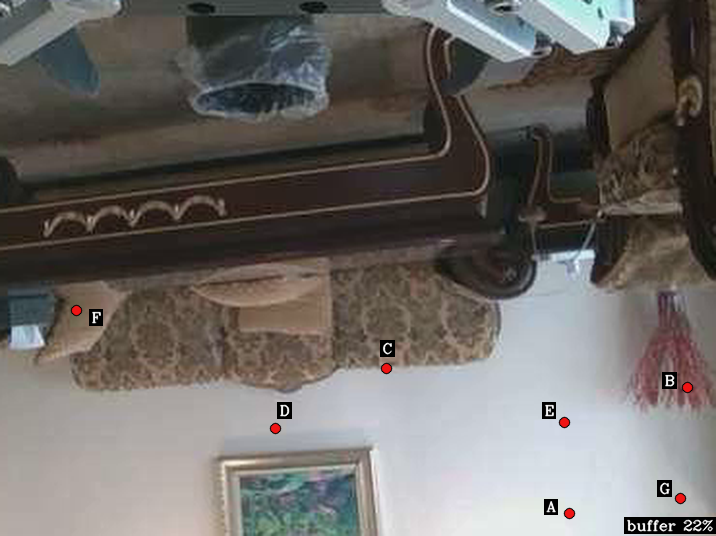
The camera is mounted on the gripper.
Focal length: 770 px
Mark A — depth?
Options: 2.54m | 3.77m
3.77m
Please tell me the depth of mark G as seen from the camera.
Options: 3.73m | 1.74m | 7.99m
3.73m
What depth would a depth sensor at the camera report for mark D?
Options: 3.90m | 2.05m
3.90m
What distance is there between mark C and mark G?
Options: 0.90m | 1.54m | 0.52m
1.54m
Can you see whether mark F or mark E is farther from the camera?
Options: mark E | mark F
mark E
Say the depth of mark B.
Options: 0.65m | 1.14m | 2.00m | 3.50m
3.50m
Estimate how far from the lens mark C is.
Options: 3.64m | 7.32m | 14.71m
3.64m
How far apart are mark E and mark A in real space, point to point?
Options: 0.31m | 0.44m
0.44m
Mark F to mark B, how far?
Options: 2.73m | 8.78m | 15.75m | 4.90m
2.73m
